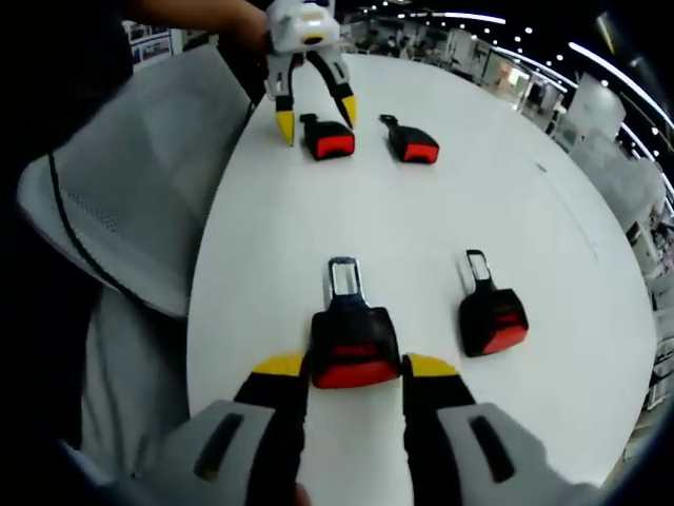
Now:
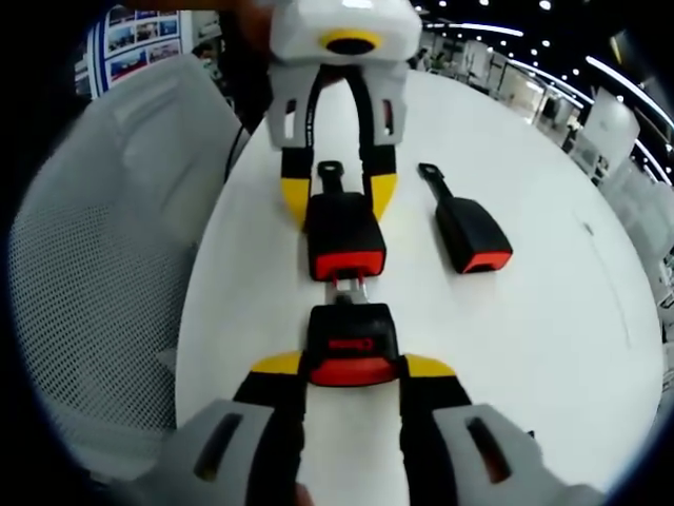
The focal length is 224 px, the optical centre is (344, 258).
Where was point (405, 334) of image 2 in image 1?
[366, 185]
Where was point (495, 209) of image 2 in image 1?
[439, 139]
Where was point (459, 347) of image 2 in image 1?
[404, 195]
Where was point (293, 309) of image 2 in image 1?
[295, 175]
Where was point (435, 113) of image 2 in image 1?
[403, 88]
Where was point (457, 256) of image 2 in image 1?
[399, 151]
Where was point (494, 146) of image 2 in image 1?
[452, 109]
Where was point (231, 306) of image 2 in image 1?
[254, 179]
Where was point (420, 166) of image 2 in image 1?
[381, 116]
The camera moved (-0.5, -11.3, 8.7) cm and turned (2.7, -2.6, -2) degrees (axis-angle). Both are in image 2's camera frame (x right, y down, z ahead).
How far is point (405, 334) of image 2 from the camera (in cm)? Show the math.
Match in image 1: (366, 185)
Lens distortion: small
With the camera's turn undone = (366, 185) rotated by (-2.7, 2.6, 2) degrees = (378, 197)
Disparity in y = 197 - 334 = -137 px
Pixels from centre = 197 - 258 = -61 px
Depth = (focal length * move down - pixels from centre * move ahead) / disparity = (224 * (-11.3) - (-61) * 8.7) / (-137) = (-2531.2 - (-530.7)) / (-137) = -2000.5 / (-137) = 14.6 cm
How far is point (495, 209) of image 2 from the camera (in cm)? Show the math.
Match in image 1: (439, 139)
Lens distortion: too large to triangulate
Depth ≈ 21.6 cm
